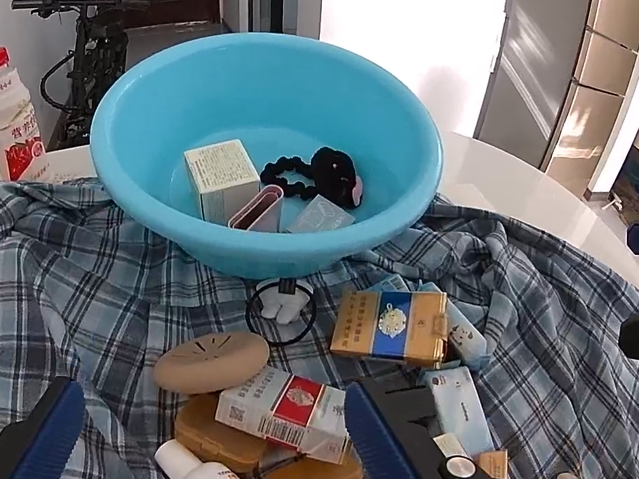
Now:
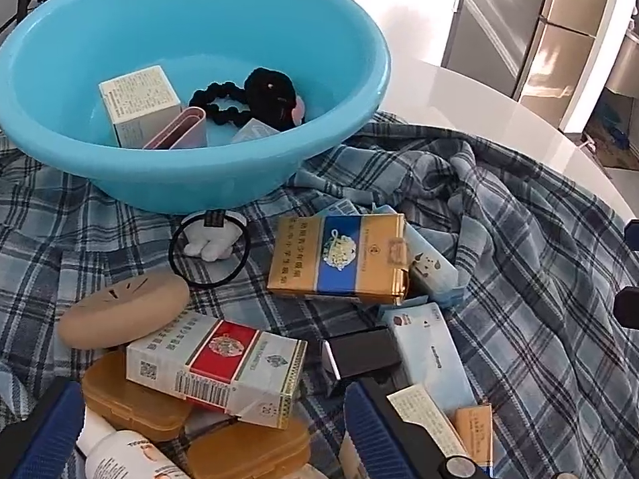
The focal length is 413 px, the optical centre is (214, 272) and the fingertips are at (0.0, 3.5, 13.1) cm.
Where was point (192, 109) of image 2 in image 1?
[270, 186]
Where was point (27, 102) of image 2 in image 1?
[126, 166]
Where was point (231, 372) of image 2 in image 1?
[306, 418]
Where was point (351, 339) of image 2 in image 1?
[396, 395]
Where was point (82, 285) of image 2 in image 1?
[168, 336]
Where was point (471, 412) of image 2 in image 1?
[490, 456]
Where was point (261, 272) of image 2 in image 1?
[324, 335]
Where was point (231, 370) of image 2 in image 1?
[306, 417]
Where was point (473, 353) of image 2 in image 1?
[495, 409]
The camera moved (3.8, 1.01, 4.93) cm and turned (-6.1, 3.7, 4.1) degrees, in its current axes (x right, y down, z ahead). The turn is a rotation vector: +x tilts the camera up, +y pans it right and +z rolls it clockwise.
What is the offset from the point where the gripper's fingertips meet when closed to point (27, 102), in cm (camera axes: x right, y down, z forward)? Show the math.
Same point in image 1: (126, 166)
Lens distortion: too large to triangulate
Depth by eye ≈ 27.4 cm
Right of the camera ≈ -14.4 cm
Down from the camera ≈ -13.0 cm
Offset = (right, down, depth) − fingertips = (-14.4, -13.0, 27.4) − (0.0, 3.5, 13.1) = (-14.4, -16.5, 14.3) cm
Is that point where the fingertips would close? no
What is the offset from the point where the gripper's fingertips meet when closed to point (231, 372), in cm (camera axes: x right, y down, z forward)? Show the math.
Same point in image 1: (306, 418)
Lens distortion: too large to triangulate
Depth by eye ≈ 20.4 cm
Right of the camera ≈ 0.8 cm
Down from the camera ≈ 5.1 cm
Offset = (right, down, depth) − fingertips = (0.8, 5.1, 20.4) − (0.0, 3.5, 13.1) = (0.8, 1.6, 7.3) cm
Is that point where the fingertips would close? no
